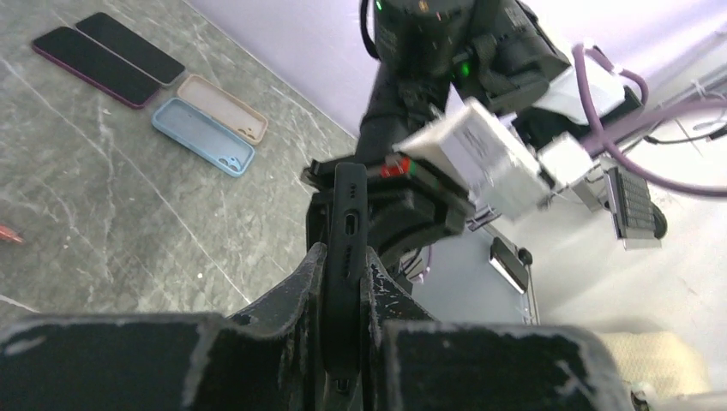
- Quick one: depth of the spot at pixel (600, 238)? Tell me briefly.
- The camera sees the spot at pixel (600, 238) at a depth of 1226 millimeters.
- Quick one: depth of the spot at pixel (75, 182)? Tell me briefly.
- The camera sees the spot at pixel (75, 182) at a depth of 440 millimeters.
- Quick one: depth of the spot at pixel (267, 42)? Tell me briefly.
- The camera sees the spot at pixel (267, 42) at a depth of 809 millimeters.
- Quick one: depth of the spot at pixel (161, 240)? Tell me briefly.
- The camera sees the spot at pixel (161, 240) at a depth of 472 millimeters.
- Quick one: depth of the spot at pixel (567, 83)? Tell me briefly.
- The camera sees the spot at pixel (567, 83) at a depth of 337 millimeters.
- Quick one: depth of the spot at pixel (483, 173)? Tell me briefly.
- The camera sees the spot at pixel (483, 173) at a depth of 174 millimeters.
